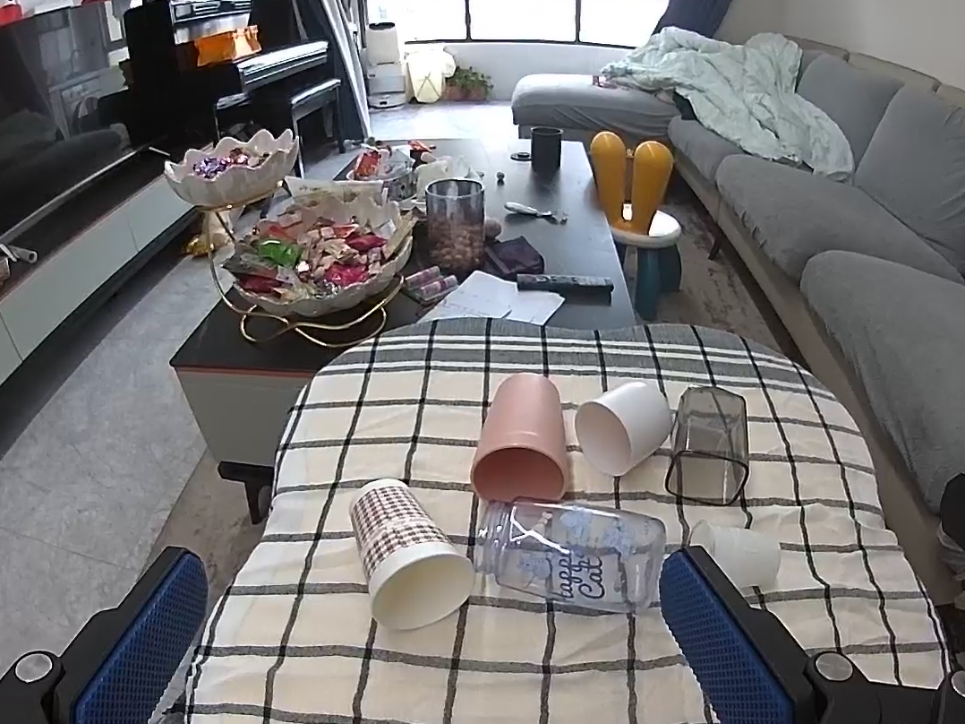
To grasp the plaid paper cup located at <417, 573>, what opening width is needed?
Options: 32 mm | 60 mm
60 mm
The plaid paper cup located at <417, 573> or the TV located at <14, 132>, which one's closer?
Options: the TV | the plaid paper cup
the plaid paper cup
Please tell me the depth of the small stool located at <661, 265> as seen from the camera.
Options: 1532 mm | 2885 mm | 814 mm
1532 mm
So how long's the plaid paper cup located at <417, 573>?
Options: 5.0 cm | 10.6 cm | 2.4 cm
10.6 cm
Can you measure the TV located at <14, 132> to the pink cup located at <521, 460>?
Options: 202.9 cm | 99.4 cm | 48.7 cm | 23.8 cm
202.9 cm
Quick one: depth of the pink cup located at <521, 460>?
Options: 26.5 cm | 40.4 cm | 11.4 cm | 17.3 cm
40.4 cm
